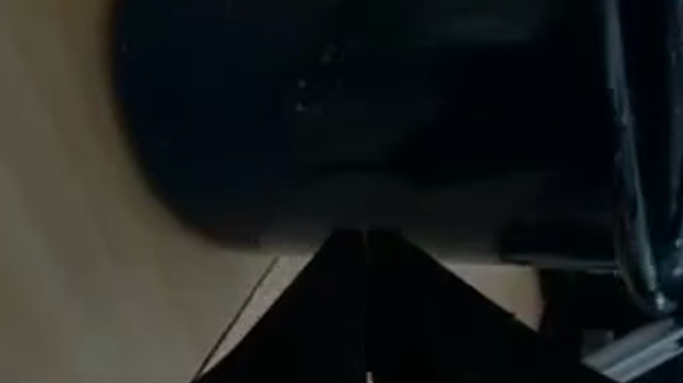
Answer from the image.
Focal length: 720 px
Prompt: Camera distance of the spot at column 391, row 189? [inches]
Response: 5.9 in

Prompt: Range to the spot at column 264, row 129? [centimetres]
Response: 15.3 cm

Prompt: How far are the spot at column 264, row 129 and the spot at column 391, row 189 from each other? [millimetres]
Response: 30 mm

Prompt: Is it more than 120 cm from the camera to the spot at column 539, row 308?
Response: no

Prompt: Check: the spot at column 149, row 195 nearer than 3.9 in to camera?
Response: no

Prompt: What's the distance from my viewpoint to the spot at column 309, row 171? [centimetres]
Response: 15.5 cm

